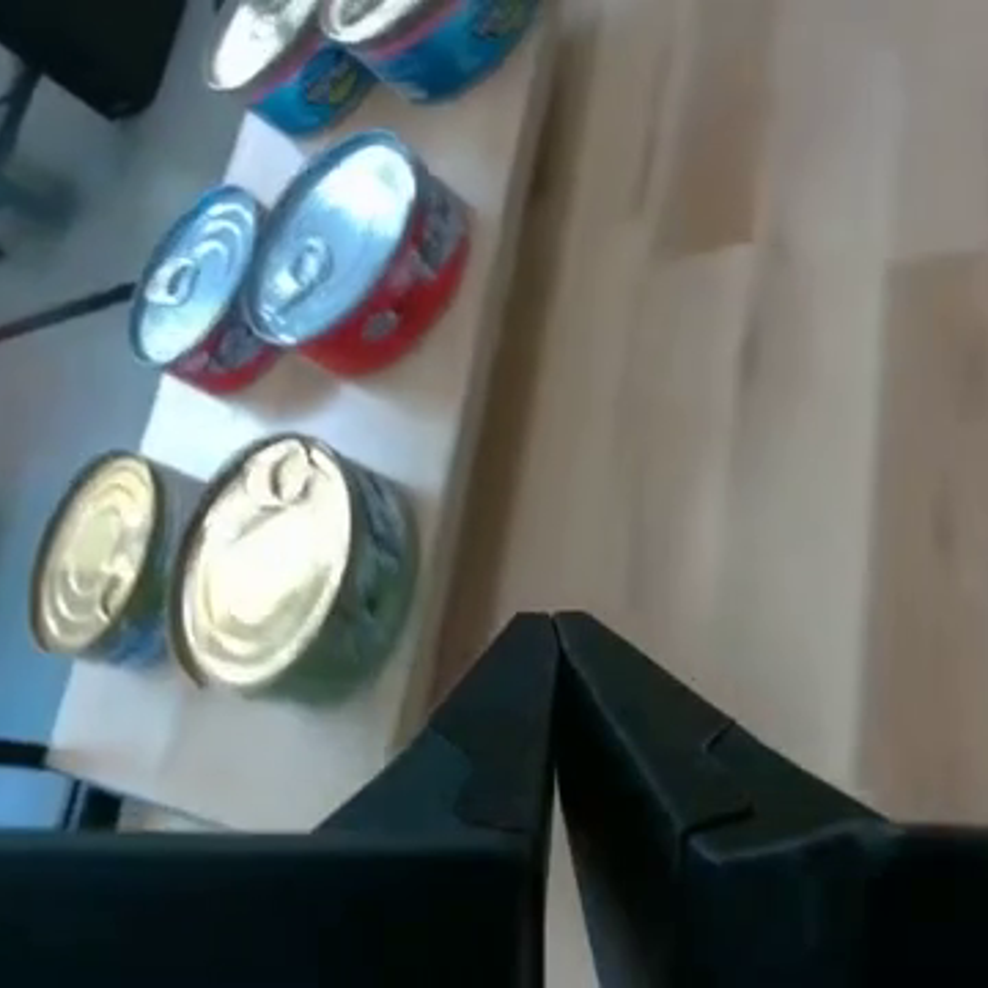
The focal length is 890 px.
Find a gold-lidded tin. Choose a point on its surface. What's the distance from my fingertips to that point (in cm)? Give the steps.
Where the fingertips would meet: at (560, 658), depth ≈ 11.0 cm
Gold-lidded tin: at (297, 566), depth ≈ 26.7 cm
Forward = object depth - fingertip depth = 26.7 - 11.0 = 15.7 cm
Right of the fingertips ≈ -6.4 cm
Down from the fingertips ≈ 0.0 cm
Straight-line distance = sqrt(forward^2 + right^2 + down^2) = sqrt(15.7^2 + (-6.4)^2 + 0.0^2) = 17.0 cm
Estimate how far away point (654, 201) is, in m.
0.331
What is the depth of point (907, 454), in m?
0.242
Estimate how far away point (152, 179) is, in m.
2.731
